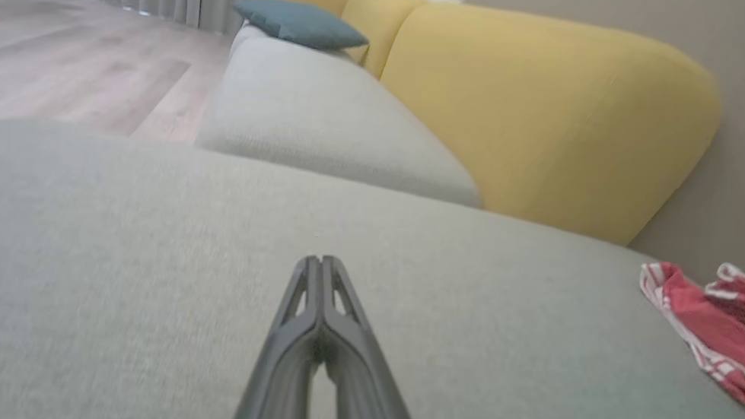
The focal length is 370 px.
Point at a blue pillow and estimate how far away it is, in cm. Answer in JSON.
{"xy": [296, 22], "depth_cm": 154.1}
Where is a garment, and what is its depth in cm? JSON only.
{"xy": [729, 307], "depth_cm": 35.8}
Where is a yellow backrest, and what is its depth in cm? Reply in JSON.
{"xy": [570, 107], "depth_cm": 63.6}
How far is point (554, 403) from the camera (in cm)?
25.2
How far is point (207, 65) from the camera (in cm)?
226.6
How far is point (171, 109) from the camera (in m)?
1.513
